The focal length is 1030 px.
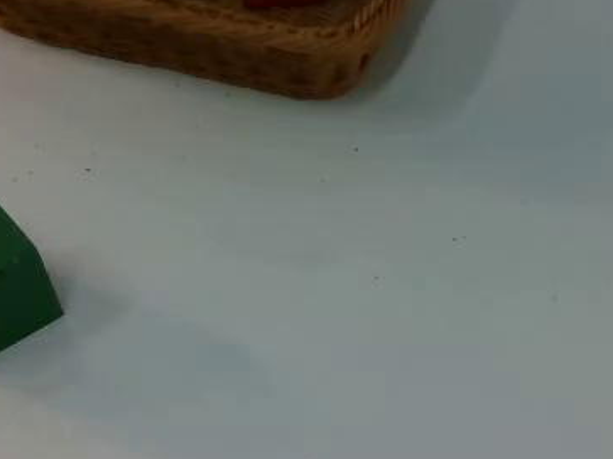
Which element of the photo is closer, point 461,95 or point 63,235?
point 63,235

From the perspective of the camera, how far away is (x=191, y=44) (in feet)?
1.904

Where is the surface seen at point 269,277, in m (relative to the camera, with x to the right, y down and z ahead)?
(-0.018, 0.024, 0.504)

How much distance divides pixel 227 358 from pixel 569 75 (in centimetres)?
27.0

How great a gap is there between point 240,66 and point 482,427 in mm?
254

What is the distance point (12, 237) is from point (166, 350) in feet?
0.277

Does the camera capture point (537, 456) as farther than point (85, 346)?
No

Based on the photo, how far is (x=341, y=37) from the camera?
526 millimetres

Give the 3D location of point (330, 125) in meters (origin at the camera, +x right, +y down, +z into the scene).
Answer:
(0.013, -0.058, 0.577)

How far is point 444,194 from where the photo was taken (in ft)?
1.758

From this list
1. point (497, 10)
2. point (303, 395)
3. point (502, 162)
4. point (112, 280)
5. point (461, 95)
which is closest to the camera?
point (303, 395)

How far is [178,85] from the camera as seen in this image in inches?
23.94

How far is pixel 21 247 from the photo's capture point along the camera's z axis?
462 millimetres

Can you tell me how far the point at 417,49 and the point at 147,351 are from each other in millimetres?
258

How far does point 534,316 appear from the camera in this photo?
1.568 ft

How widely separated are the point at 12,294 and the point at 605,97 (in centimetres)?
33.7

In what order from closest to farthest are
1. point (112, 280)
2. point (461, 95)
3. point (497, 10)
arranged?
point (112, 280) → point (461, 95) → point (497, 10)

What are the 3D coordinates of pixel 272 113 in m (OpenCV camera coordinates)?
(-0.019, -0.066, 0.586)

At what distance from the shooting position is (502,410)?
44.4cm

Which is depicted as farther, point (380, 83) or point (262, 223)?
point (380, 83)

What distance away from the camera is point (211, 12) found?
0.546m

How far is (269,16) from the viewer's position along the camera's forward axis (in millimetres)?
630

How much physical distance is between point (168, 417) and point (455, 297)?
0.145 meters
